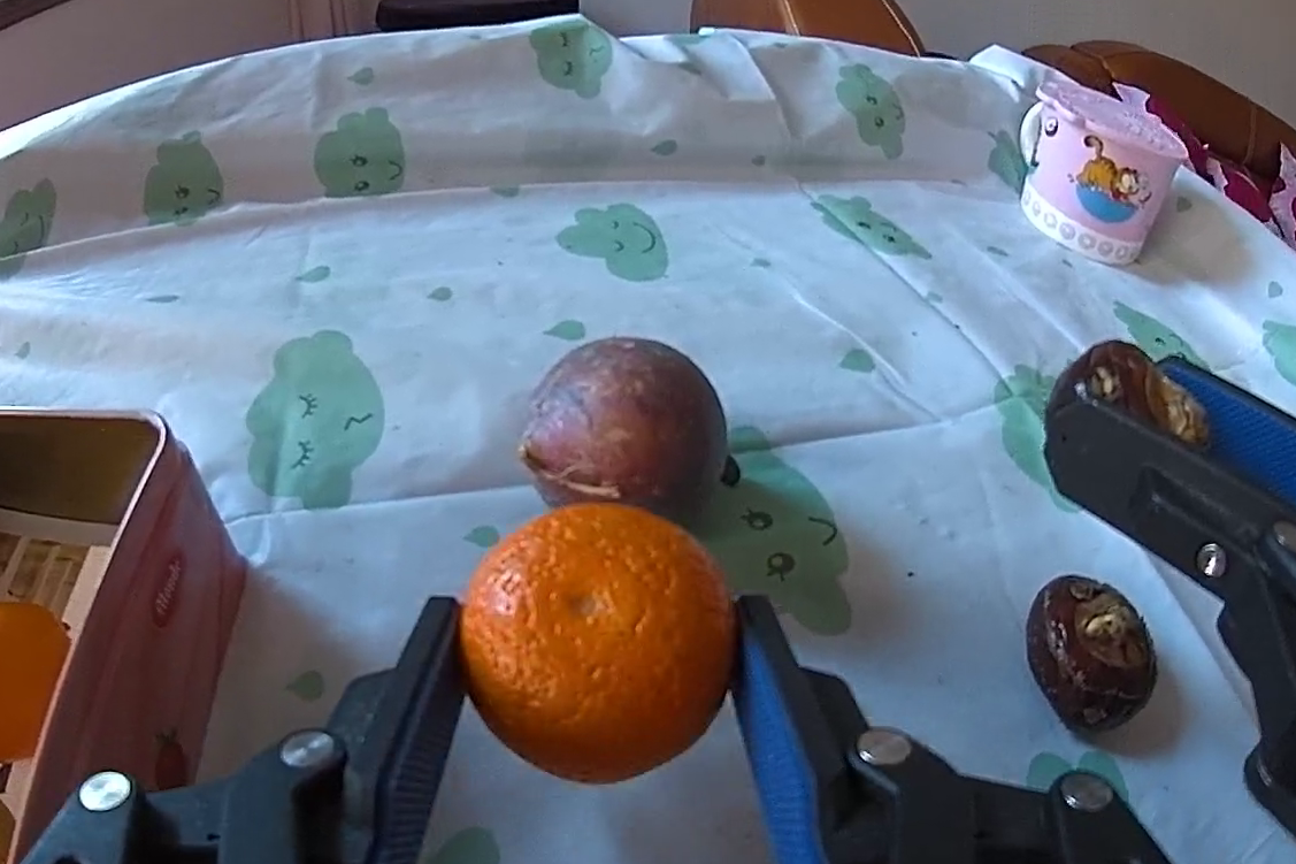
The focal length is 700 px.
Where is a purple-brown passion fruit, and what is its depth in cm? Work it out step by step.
Position in the image: (626, 427)
Endpoints: (528, 411), (726, 440)
Span in pixels = sqrt((726 - 528)^2 + (440 - 411)^2) = 200 px
True span: about 4.4 cm
Distance = focal length * true span / span in pixels = 700 * 4.4 / 200 = 15.4 cm
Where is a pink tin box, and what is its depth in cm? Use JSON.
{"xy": [158, 525], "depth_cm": 11.7}
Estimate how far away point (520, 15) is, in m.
1.661
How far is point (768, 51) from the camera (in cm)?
35.8
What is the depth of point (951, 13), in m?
1.935
